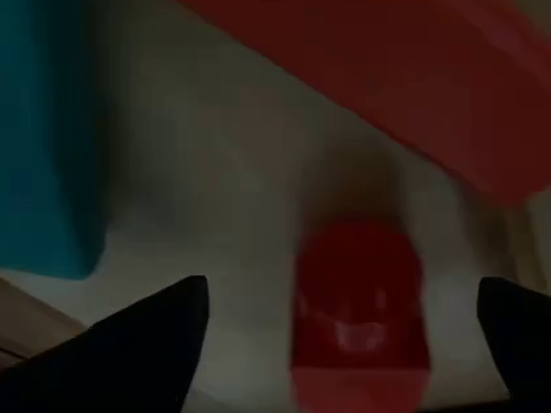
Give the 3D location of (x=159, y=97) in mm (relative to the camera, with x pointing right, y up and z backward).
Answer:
(-22, 20, -83)

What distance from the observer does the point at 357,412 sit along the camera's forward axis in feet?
0.345

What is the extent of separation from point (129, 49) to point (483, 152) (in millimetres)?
63

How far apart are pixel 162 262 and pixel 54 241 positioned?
33 mm

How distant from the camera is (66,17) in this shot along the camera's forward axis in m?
0.062

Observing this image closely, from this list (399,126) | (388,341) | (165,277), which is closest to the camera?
(399,126)

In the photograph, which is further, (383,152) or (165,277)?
(165,277)

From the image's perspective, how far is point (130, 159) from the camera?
9.5 centimetres

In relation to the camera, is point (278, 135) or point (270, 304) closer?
point (278, 135)

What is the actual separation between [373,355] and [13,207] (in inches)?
3.12

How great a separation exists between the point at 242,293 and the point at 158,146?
0.184ft

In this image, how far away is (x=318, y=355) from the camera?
0.094 m

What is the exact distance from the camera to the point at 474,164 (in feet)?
0.240

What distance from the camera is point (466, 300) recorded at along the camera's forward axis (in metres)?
0.124

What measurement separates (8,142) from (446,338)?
13.5 cm

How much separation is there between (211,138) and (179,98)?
0.033 ft

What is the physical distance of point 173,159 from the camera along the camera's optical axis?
0.094 metres

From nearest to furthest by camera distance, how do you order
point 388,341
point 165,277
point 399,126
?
1. point 399,126
2. point 388,341
3. point 165,277

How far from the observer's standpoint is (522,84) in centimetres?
6.1

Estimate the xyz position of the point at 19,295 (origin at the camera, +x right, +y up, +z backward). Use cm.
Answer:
(-8.2, -2.9, -14.1)

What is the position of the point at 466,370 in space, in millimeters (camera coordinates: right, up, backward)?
(74, -64, -159)

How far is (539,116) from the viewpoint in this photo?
64mm

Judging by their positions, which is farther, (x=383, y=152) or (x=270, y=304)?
(x=270, y=304)
